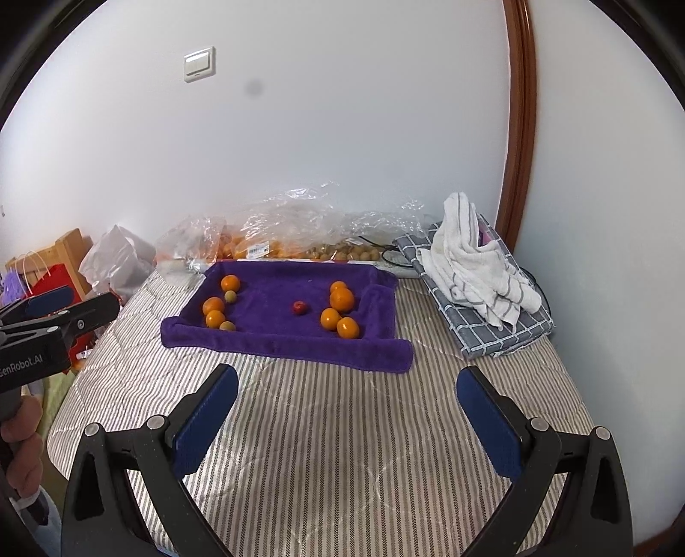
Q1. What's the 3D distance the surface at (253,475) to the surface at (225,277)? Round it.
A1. 37 cm.

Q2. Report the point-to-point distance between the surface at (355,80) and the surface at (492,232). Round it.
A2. 46 cm.

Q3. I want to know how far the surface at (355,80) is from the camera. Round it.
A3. 45 cm.

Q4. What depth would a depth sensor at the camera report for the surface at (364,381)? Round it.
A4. 34 cm.

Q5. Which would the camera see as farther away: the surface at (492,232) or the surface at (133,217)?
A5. The surface at (133,217).

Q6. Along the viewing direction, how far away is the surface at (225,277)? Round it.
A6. 48 cm.

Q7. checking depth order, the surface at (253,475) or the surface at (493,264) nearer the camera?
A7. The surface at (253,475).

